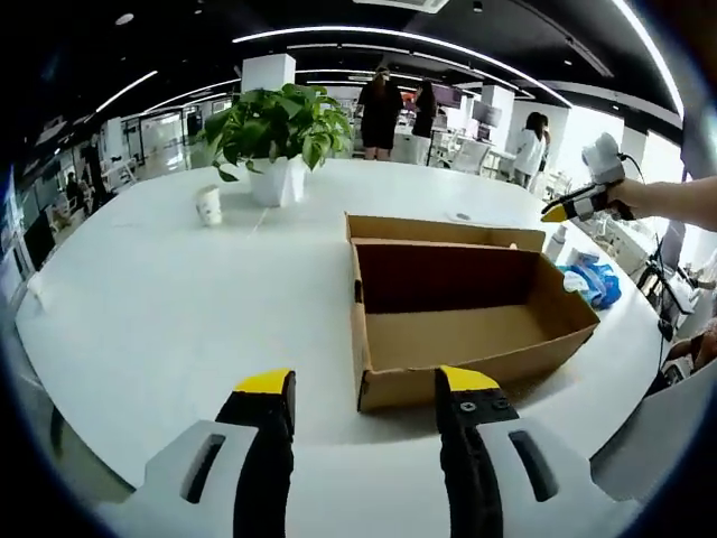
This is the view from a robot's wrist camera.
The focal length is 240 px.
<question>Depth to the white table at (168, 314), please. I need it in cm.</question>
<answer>24.9 cm</answer>
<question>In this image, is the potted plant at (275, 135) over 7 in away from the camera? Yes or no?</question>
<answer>Yes</answer>
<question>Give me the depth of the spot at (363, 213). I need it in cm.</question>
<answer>53.6 cm</answer>
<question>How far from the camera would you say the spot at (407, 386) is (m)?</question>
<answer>0.162 m</answer>
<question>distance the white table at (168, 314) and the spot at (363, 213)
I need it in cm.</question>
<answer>44.5 cm</answer>
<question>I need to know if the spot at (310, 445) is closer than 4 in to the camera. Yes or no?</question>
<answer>No</answer>
